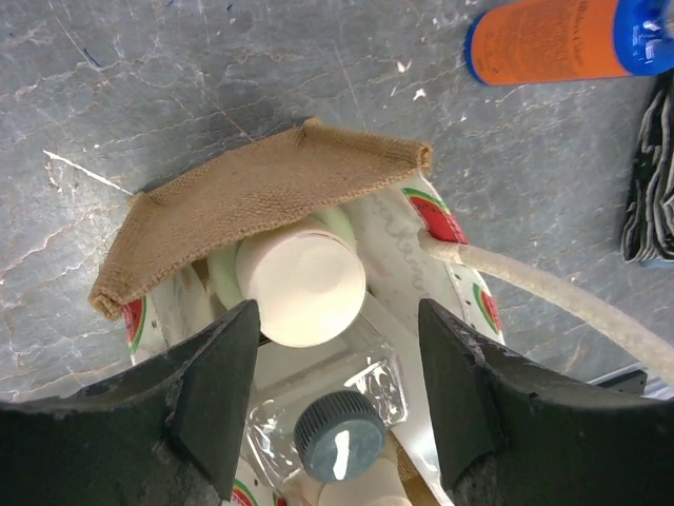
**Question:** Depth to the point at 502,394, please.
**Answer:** about 7.1 cm

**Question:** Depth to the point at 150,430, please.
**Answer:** about 6.4 cm

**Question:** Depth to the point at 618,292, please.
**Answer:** about 48.4 cm

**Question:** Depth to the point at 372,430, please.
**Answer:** about 15.9 cm

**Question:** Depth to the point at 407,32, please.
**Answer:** about 29.7 cm

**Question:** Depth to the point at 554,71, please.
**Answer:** about 25.7 cm

